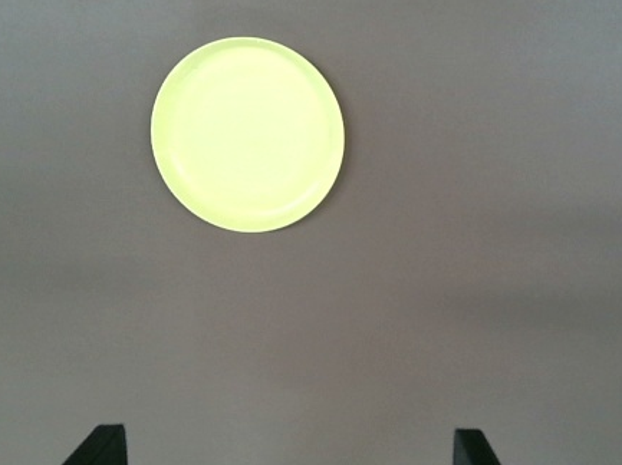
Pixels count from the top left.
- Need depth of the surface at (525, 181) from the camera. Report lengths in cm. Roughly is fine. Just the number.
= 55
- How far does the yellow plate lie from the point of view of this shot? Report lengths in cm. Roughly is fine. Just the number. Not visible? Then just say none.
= 55
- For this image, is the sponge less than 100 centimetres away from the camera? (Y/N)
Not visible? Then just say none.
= none
